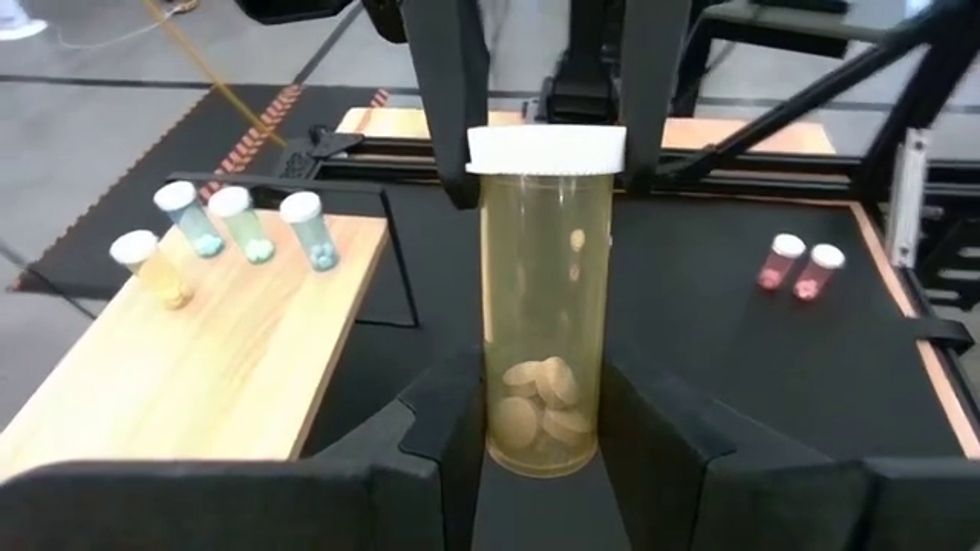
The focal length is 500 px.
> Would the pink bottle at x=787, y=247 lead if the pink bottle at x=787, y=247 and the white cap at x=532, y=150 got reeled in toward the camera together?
no
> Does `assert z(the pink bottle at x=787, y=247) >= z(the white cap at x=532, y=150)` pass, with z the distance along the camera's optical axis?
yes
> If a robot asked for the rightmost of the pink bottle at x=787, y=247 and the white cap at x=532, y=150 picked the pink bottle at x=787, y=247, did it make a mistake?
no
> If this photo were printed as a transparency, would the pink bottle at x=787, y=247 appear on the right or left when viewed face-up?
right
